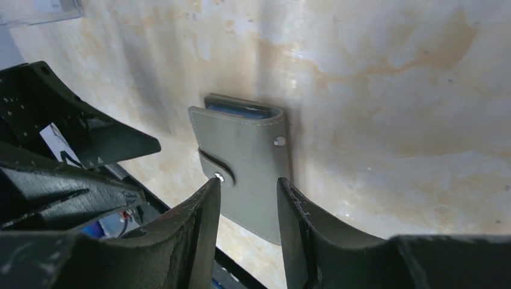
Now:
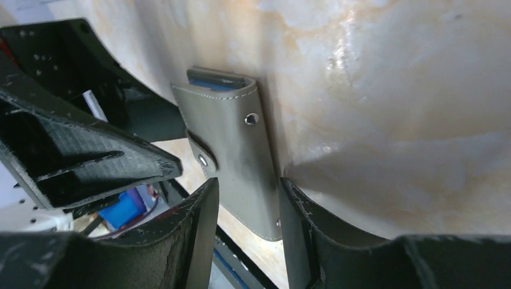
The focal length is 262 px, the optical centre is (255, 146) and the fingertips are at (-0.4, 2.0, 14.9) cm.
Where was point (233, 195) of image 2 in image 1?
[245, 206]
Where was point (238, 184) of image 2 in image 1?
[255, 196]
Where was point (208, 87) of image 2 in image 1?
[231, 112]
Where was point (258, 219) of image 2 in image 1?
[268, 225]
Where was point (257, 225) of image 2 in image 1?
[266, 231]
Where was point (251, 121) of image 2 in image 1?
[279, 143]
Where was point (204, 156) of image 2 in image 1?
[222, 173]
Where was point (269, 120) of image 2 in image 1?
[291, 141]
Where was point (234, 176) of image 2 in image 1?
[252, 190]
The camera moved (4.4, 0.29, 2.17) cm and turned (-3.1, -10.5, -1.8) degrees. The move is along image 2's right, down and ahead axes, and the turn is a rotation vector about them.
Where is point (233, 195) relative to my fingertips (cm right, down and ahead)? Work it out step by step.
Match in image 1: (245, 206)
Lens distortion: small
Without the rotation = (245, 206) rotated by (3.1, 10.5, 1.8) degrees = (291, 192)
Disparity in x = 291 − 233 = 58 px
Pixels from centre = 291 − 255 = 36 px
Depth = (focal length × move right − pixels from centre × move ahead) ÷ disparity = (262 × 4.4 − 36 × 2.17) ÷ 58 = (1152.8 − 78.12) ÷ 58 = 1074.68 ÷ 58 = 18.5 cm
Right of the camera = (x − centre x) × depth ÷ focal length = (233 − 255) × 18.5 ÷ 262 = -1.6 cm
Down from the camera = (y − centre y) × depth ÷ focal length = (195 − 146) × 18.5 ÷ 262 = 3.5 cm
From the fingertips = (right, down, depth) − fingertips = (-1.6, 3.5, 18.5) − (-0.4, 2.0, 14.9) = (-1.2, 1.5, 3.6) cm
Would the fingertips close on that exact spot? no
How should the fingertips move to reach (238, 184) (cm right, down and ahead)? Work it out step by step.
Match in image 1: (255, 196)
Lens distortion: small
Without the rotation = (255, 196) rotated by (3.1, 10.5, 1.8) degrees = (302, 183)
Disparity in x = 302 − 238 = 64 px
Pixels from centre = 302 − 255 = 47 px
Depth = (focal length × move right − pixels from centre × move ahead) ÷ disparity = (262 × 4.4 − 47 × 2.17) ÷ 64 = (1152.8 − 101.99) ÷ 64 = 1050.81 ÷ 64 = 16.4 cm
Right of the camera = (x − centre x) × depth ÷ focal length = (238 − 255) × 16.4 ÷ 262 = -1.1 cm
Down from the camera = (y − centre y) × depth ÷ focal length = (184 − 146) × 16.4 ÷ 262 = 2.4 cm
From the fingertips = (right, down, depth) − fingertips = (-1.1, 2.4, 16.4) − (-0.4, 2.0, 14.9) = (-0.7, 0.4, 1.5) cm
Would the fingertips close on that exact spot? maybe
